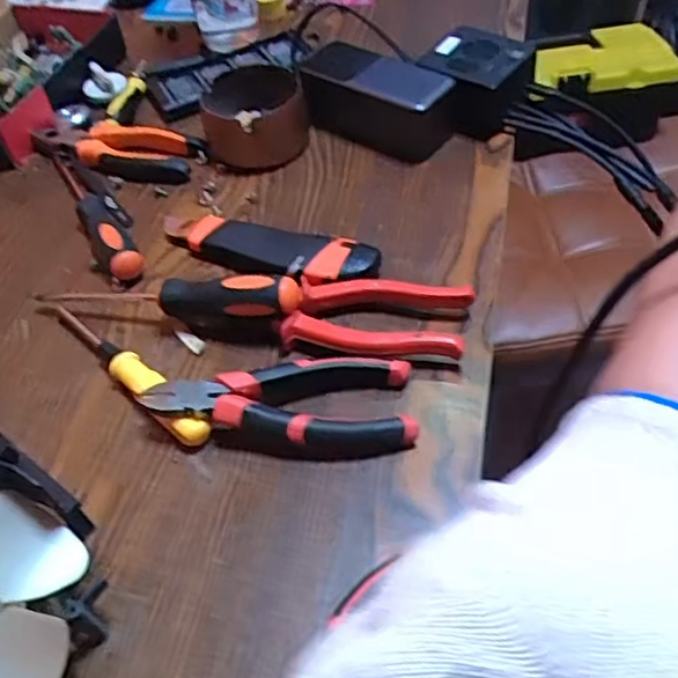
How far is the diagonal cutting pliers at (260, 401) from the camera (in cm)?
41.7
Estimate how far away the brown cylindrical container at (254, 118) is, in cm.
59.9
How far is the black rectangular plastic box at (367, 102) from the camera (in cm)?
60.4
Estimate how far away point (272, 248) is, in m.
0.50
